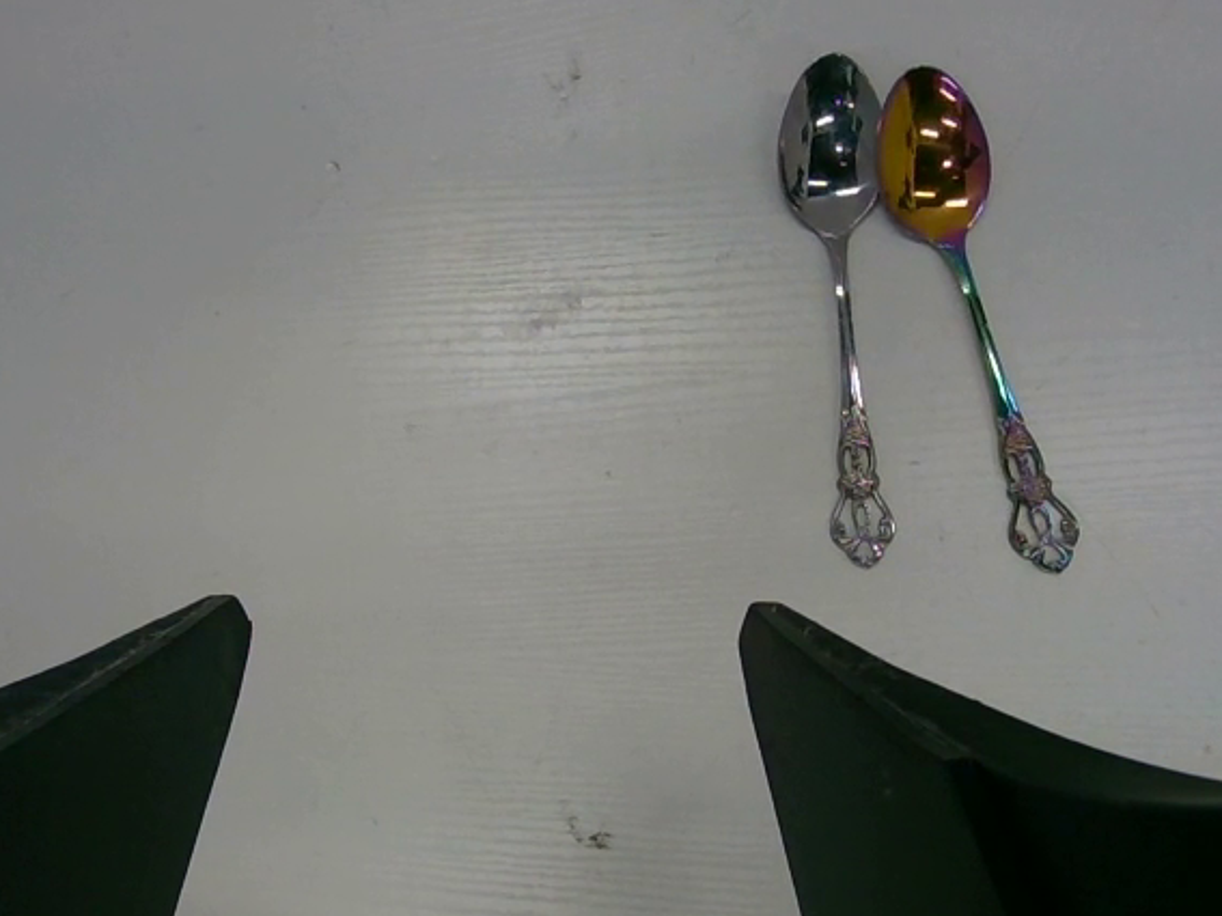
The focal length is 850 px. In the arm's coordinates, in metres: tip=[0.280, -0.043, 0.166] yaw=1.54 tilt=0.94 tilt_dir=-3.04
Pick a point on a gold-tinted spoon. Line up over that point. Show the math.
Gold-tinted spoon: at (932, 141)
Where the gripper would land: (585, 590)
Gap right in the picture ≈ 0.111 m
Gap up in the picture ≈ 0.140 m
Picture right, in the arm's axes = (cos(yaw), sin(yaw)) = (cos(1.54), sin(1.54)) = (0.031, 1.000)
Picture up, in the arm's axes = (-sin(yaw), cos(yaw)) = (-1.000, 0.031)
Move = gap right × picture right + gap up × picture up = 0.111 × (0.031, 1.000) + 0.140 × (-1.000, 0.031) = (-0.137, 0.115) m
Target = tip + move = (0.280, -0.043) + (-0.137, 0.115) = (0.143, 0.072) m
Length of the move = √((-0.137)² + 0.115²) = 0.179 m
Lined up to begin with (within 0.02 m)? 0.179 ≥ 0.02, so no
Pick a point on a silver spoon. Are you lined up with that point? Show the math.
Silver spoon: at (826, 143)
Where the gripper would land: (585, 590)
Gap right in the picture ≈ 0.080 m
Gap up in the picture ≈ 0.143 m
Picture right, in the arm's axes = (cos(yaw), sin(yaw)) = (cos(1.54), sin(1.54)) = (0.031, 1.000)
Picture up, in the arm's axes = (-sin(yaw), cos(yaw)) = (-1.000, 0.031)
Move = gap right × picture right + gap up × picture up = 0.080 × (0.031, 1.000) + 0.143 × (-1.000, 0.031) = (-0.141, 0.084) m
Target = tip + move = (0.280, -0.043) + (-0.141, 0.084) = (0.139, 0.041) m
Length of the move = √((-0.141)² + 0.084²) = 0.164 m
Lined up (within 0.02 m)? 0.164 ≥ 0.02, so no
